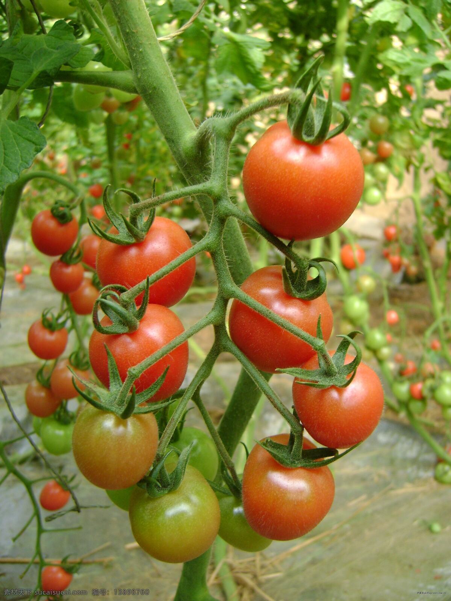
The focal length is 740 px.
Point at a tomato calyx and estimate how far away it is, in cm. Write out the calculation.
Position in the image: (315, 115)
Edges: (312, 63), (317, 145)
Span in pixels = sqrt((317 - 312)^2 + (145 - 63)^2) = 82 px
Real span: about 2.3 cm
Distance = focal length * real span / span in pixels = 740 * 2.3 / 82 = 20.8 cm
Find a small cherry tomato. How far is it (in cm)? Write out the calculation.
Position in the image: (53, 234)
Edges: (31, 226), (74, 241)
Span in pixels = sqrt((74 - 31)^2 + (241 - 226)^2) = 46 px
Real span: about 2.3 cm
Distance = focal length * real span / span in pixels = 740 * 2.3 / 46 = 37.0 cm
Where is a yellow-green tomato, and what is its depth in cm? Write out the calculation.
Position in the image: (177, 519)
Edges: (136, 539), (216, 499)
Span in pixels = sqrt((216 - 136)^2 + (539 - 499)^2) = 89 px
Real span: about 2.9 cm
Distance = focal length * real span / span in pixels = 740 * 2.9 / 89 = 24.1 cm
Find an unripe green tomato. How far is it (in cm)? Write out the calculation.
Position in the image: (239, 527)
Edges: (219, 499), (256, 551)
Span in pixels = sqrt((256 - 219)^2 + (551 - 499)^2) = 64 px
Real span: about 2.3 cm
Distance = focal length * real span / span in pixels = 740 * 2.3 / 64 = 26.6 cm
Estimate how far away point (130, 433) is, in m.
0.218
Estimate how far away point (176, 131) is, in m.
0.253
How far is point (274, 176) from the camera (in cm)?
21.4
